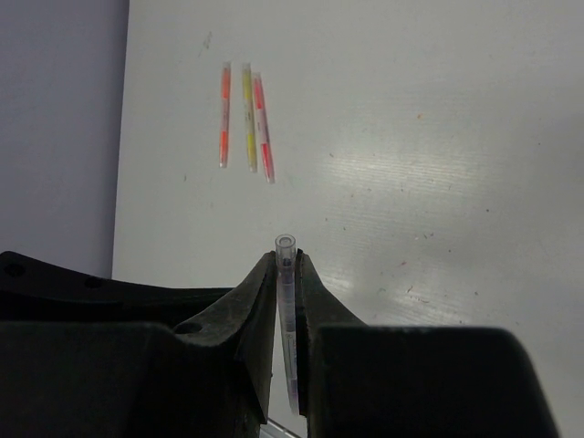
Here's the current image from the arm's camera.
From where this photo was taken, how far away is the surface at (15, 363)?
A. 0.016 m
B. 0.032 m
B
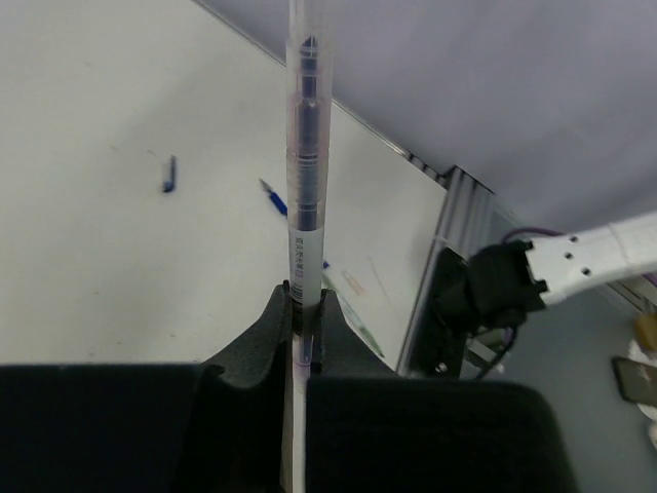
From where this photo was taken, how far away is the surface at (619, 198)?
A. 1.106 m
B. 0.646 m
B
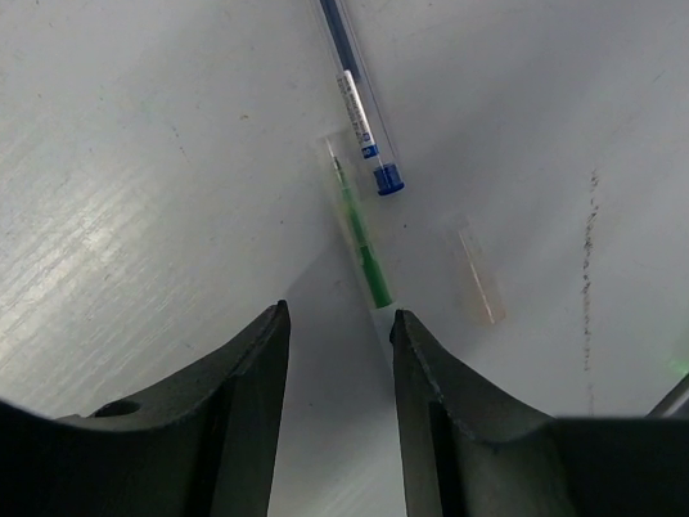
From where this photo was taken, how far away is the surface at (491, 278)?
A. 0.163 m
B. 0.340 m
A
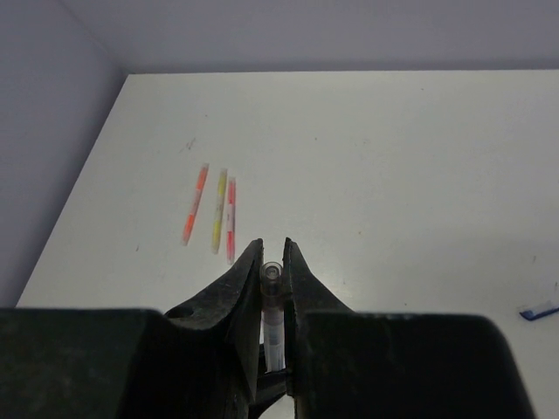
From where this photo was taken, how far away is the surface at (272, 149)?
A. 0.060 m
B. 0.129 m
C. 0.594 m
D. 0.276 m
C
